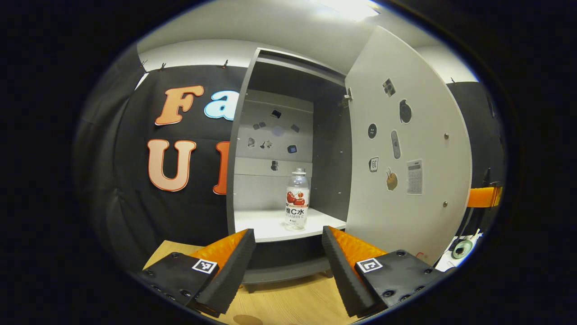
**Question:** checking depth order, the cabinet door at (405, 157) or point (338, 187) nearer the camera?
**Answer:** the cabinet door at (405, 157)

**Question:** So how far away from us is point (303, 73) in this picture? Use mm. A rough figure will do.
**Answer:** approximately 412mm

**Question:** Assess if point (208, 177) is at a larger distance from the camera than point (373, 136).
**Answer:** yes

